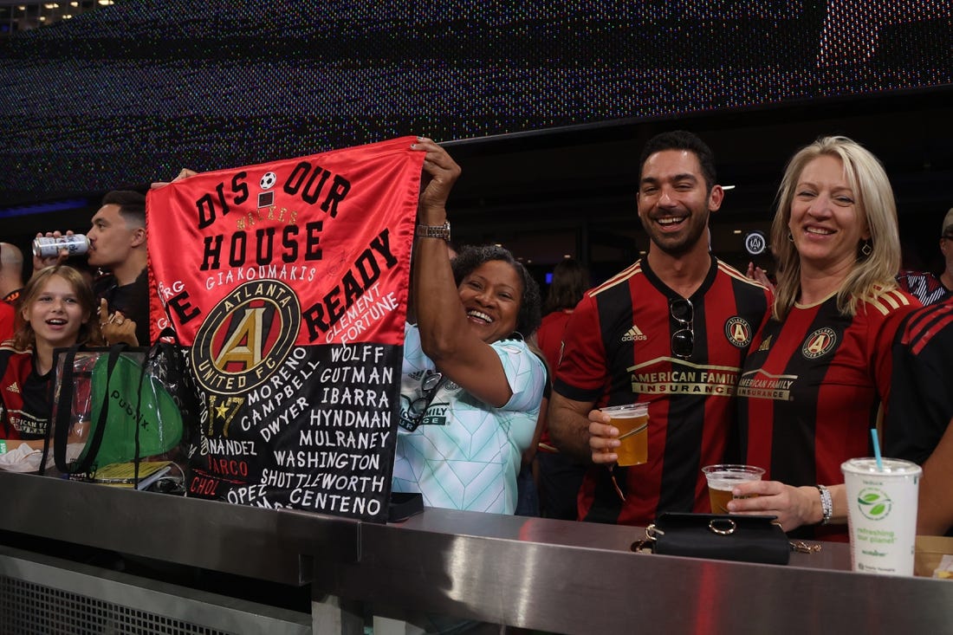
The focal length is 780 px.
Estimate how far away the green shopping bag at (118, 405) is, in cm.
169.0
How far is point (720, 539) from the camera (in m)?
1.05
